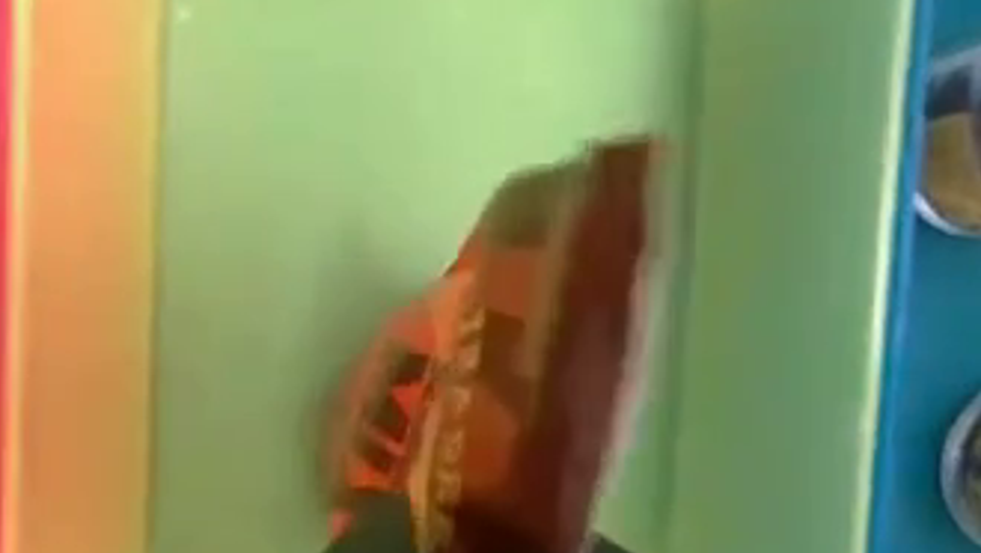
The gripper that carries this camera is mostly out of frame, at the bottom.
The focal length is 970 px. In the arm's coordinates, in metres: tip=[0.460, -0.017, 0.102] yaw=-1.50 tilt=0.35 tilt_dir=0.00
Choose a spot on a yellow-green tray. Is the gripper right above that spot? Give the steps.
Yellow-green tray: pixel (768, 277)
Spot straight below the gripper: (421, 456)
Error right in the picture ~ 0.062 m
Error up in the picture ~ 0.035 m
Picture right, in the arm's axes = (cos(yaw), sin(yaw)) = (cos(-1.50), sin(-1.50)) = (0.071, -0.997)
Picture up, in the arm's axes = (-sin(yaw), cos(yaw)) = (0.997, 0.071)
Move = error right * picture right + error up * picture up = 0.062 * (0.071, -0.997) + 0.035 * (0.997, 0.071) = (0.039, -0.059) m
Target = tip + move = (0.460, -0.017) + (0.039, -0.059) = (0.499, -0.076) m
Distance to move = sqrt(0.039**2 + (-0.059)**2) = 0.071 m
Lined up (within 0.02 m)? 0.071 >= 0.02, so no
